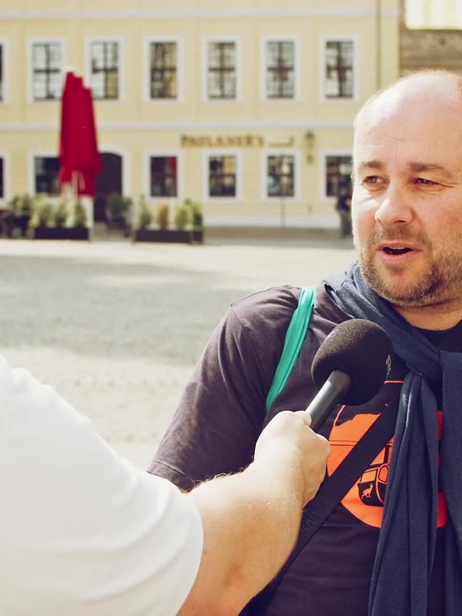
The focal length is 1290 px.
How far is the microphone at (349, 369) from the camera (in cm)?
182.5
